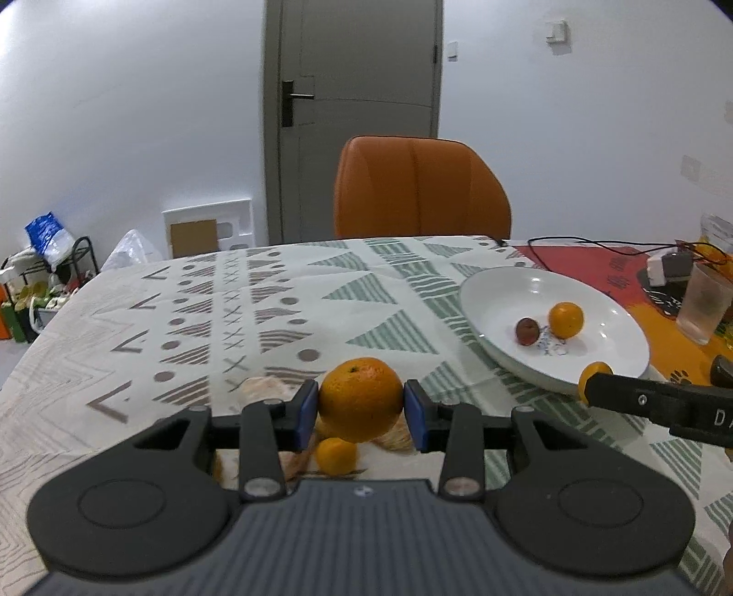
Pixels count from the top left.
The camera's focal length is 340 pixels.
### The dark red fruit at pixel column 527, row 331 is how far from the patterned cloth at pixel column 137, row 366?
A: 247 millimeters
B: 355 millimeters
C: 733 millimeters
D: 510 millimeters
B

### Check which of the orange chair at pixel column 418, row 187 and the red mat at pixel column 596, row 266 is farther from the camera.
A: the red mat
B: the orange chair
B

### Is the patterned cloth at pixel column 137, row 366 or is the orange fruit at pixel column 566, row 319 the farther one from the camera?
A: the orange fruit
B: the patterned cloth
A

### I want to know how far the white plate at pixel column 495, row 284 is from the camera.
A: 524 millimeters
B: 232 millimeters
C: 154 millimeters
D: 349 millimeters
D

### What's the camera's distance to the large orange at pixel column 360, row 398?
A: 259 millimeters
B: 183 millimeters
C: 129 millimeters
C

